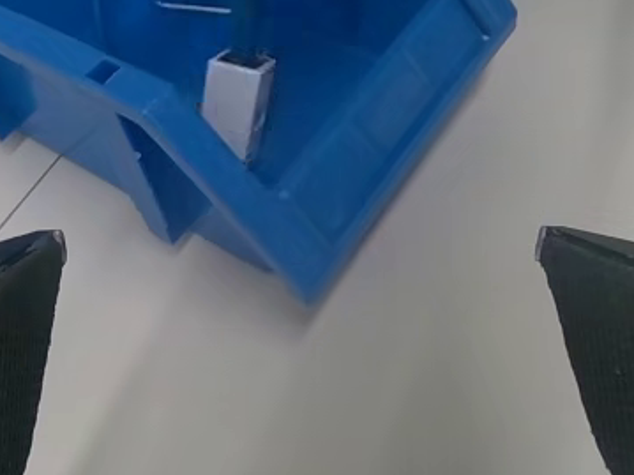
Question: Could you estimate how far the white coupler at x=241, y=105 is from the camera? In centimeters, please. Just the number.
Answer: 21.2

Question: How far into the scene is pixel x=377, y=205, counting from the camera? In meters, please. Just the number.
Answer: 0.207

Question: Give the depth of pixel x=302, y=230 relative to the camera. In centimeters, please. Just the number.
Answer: 18.9

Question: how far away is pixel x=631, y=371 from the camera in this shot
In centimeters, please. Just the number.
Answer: 8.4

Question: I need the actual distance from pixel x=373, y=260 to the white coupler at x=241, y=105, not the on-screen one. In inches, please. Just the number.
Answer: 2.8

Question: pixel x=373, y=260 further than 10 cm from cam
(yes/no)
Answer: yes

